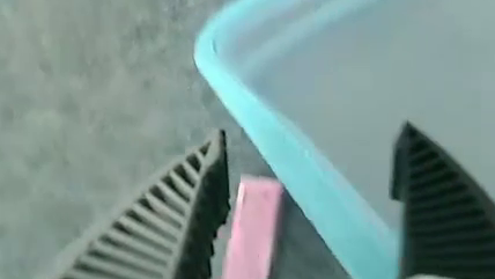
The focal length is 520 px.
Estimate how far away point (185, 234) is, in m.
0.092
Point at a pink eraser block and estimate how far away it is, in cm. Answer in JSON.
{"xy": [248, 257], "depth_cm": 18.6}
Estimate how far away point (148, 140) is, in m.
0.221
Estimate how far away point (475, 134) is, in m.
0.207
